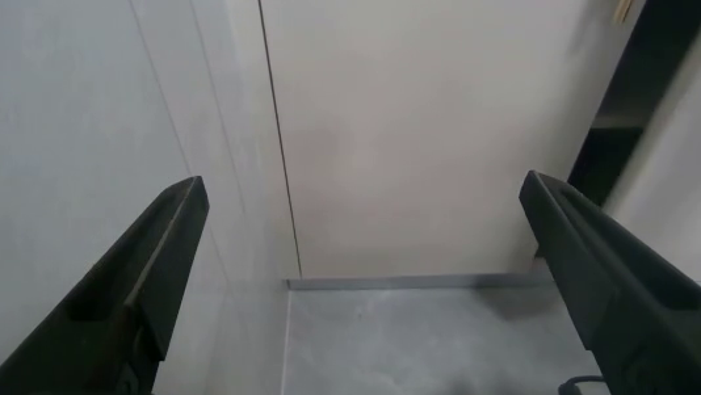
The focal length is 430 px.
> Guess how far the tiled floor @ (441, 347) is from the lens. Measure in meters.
0.75 meters
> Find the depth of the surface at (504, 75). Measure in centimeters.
50 centimeters
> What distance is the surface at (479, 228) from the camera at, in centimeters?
68 centimeters
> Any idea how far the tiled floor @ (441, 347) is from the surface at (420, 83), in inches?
19 inches
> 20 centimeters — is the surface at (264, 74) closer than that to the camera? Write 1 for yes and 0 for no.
0
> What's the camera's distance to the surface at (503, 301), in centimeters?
82 centimeters
